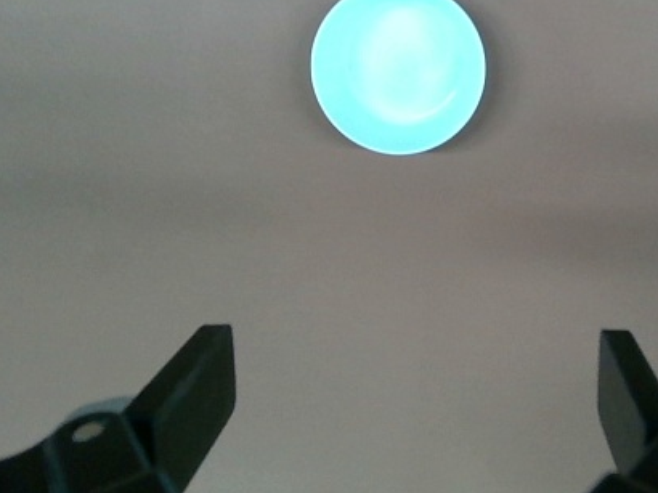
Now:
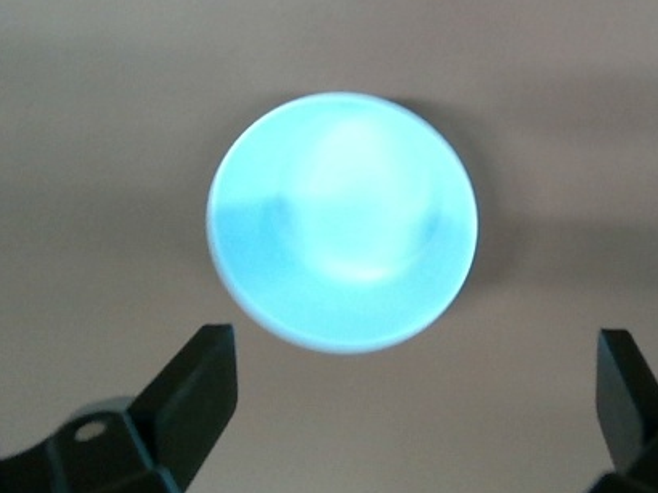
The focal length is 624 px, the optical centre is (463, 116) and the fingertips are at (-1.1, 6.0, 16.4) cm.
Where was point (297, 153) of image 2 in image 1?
[362, 31]
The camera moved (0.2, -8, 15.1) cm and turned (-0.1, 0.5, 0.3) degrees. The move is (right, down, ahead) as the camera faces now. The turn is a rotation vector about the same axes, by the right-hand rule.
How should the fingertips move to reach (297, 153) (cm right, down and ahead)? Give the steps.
In image 1: (362, 31)
Lens distortion: small
With the camera's turn undone = (362, 31) rotated by (0.1, -0.5, -0.3) degrees = (356, 30)
Disparity in y = 30 - 153 = -123 px
Pixels from centre = 30 - 116 = -86 px
Depth = (focal length * move down - pixels from centre * move ahead) / disparity = (624 * (-8) - (-86) * 15.1) / (-123) = (-4992 - (-1298.6)) / (-123) = -3693.4 / (-123) = 30.0 cm
Right of the camera = (x - centre x) * depth / focal length = (297 - 463) * 30.0 / 624 = -8.0 cm
Down from the camera = (y - centre y) * depth / focal length = (153 - 116) * 30.0 / 624 = 1.8 cm
From the fingertips = (right, down, depth) - fingertips = (-8.0, 1.8, 30.0) - (-1.1, 6.0, 16.4) = (-6.9, -4.2, 13.6) cm
Is that point where the fingertips would close? no
